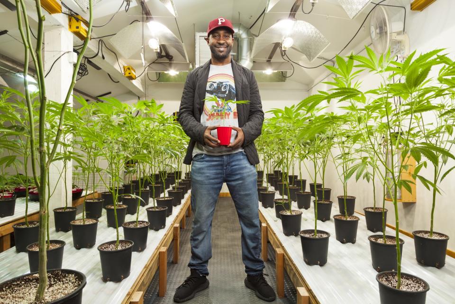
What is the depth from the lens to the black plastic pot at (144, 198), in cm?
298.8
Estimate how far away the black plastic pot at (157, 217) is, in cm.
205.3
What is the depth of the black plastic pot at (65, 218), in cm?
200.0
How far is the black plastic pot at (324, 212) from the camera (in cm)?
233.0
